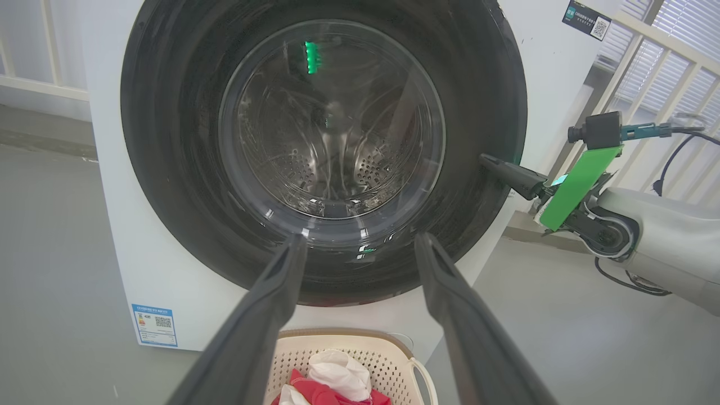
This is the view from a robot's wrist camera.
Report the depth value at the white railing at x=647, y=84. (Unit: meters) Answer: ~1.165 m.
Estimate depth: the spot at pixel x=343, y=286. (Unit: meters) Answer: ~0.437 m.
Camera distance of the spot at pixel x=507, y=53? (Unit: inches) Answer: ~11.6 in.
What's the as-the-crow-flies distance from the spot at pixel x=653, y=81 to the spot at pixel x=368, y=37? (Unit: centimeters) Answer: ~163.7 cm.
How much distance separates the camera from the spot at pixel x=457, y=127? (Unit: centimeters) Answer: ~36.5 cm.
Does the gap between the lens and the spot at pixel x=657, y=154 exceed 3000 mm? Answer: No.
